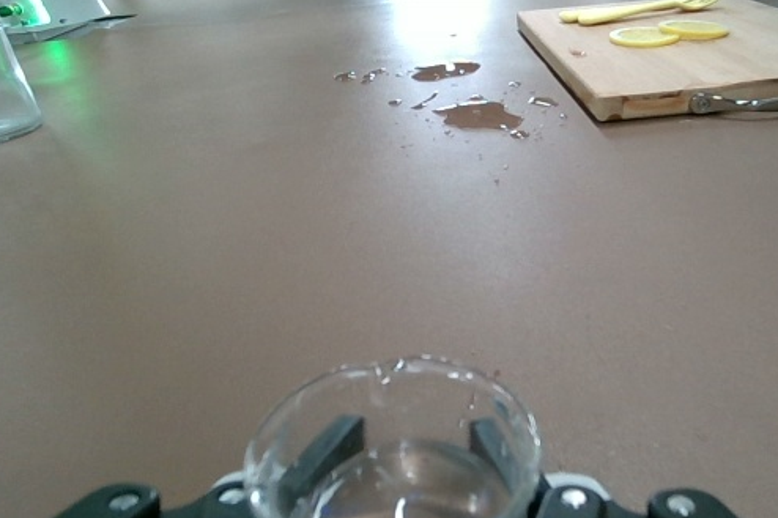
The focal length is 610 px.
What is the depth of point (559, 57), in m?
0.484
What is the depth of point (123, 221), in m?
0.333
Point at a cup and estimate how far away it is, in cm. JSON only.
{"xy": [392, 471], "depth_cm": 14.2}
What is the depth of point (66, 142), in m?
0.466
